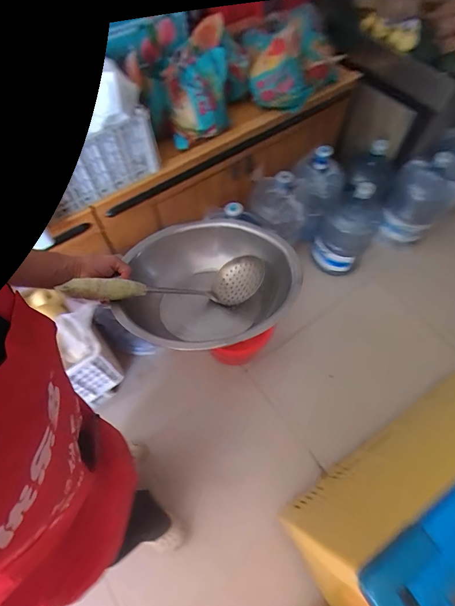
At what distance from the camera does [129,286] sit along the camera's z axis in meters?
0.529

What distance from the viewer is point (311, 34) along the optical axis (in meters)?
1.144

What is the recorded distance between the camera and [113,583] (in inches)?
43.61

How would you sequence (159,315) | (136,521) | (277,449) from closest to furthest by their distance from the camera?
(159,315) < (136,521) < (277,449)

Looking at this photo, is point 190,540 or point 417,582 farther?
point 190,540

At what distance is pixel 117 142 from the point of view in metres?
0.933

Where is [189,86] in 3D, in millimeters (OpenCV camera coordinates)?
(-117, -666, 1015)

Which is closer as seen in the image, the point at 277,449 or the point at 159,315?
the point at 159,315

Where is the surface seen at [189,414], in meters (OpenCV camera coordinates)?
(-0.160, 0.465, 1.370)

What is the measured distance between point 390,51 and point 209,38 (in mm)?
701

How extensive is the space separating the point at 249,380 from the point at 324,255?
0.682 metres

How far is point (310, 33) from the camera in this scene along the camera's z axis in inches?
44.10

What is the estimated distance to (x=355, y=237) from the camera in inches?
53.40

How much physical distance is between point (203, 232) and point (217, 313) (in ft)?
0.571

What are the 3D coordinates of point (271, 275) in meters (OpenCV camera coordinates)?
(0.083, -0.051, 0.617)

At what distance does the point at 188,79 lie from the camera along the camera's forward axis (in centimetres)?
101.0

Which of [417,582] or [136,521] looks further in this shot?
[136,521]

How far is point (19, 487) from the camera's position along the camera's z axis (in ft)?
0.893

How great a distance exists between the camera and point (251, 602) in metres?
1.026

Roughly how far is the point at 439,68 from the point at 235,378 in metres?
1.390

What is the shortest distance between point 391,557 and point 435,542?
0.056m

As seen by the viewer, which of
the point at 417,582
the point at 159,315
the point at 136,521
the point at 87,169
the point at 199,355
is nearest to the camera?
the point at 417,582

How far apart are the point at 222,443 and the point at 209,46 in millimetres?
1429
